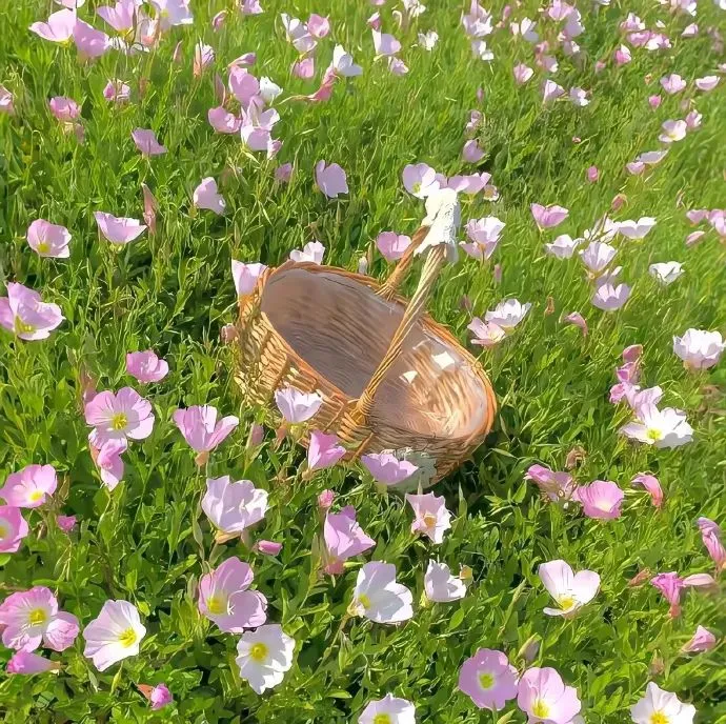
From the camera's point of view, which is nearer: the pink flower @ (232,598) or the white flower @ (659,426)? The pink flower
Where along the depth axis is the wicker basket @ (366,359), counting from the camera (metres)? 1.148 metres
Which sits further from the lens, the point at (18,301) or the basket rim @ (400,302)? The basket rim @ (400,302)
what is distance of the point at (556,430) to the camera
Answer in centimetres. 108.5 centimetres
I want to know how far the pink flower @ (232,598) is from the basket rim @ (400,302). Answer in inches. 15.1 inches
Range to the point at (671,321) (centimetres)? 119.5 centimetres
